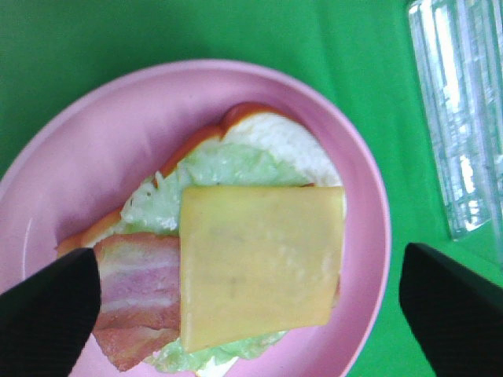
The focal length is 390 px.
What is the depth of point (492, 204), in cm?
23.6
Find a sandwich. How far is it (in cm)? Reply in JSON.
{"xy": [259, 152], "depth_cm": 19.0}
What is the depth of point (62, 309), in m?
0.10
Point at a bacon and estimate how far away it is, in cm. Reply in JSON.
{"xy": [138, 263], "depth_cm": 17.6}
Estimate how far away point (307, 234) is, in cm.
20.3
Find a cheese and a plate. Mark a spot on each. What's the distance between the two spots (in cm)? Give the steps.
Cheese: pixel (262, 247), depth ≈ 19.4 cm
Plate: pixel (84, 162), depth ≈ 17.9 cm
Gap in the image plane ≈ 9.2 cm
Depth gap = 19.4 - 17.9 = 1.5 cm
Distance = √(gap in the image plane² + depth gap²) = √(9.2² + 1.5²) = 9.3 cm
